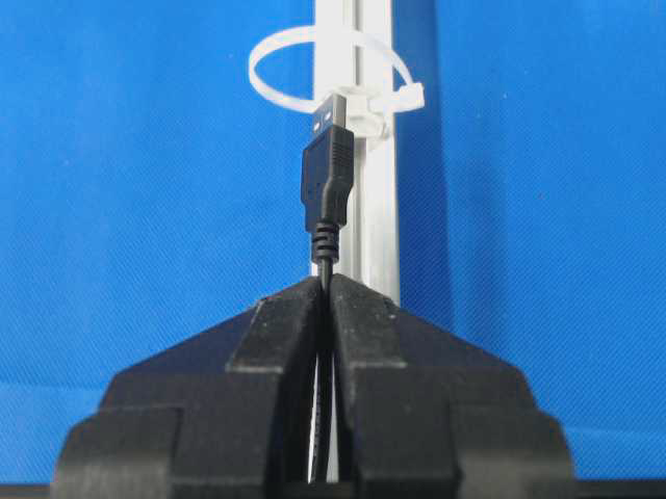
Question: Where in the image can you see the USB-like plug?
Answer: (x=328, y=183)

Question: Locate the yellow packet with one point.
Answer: Yellow packet not found.

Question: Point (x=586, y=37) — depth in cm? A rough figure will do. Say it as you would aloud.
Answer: Twenty-nine centimetres.

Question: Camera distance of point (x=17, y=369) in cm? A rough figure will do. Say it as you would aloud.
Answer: Twenty-four centimetres.

